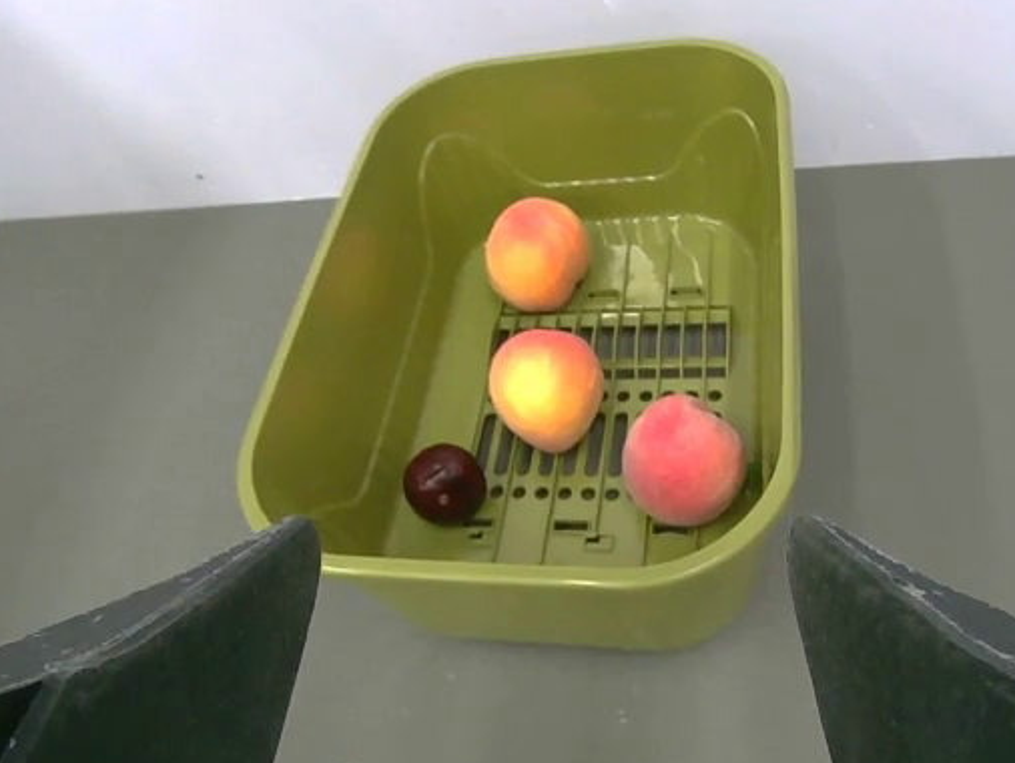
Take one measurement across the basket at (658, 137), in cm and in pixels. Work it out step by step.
Physical size ≈ 27.4 cm
Opposite edges: (281, 344), (797, 344)
Size in pixels = 797 - 281 = 516 px
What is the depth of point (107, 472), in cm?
63.4
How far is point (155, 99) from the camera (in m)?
0.701
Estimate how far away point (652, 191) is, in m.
0.612
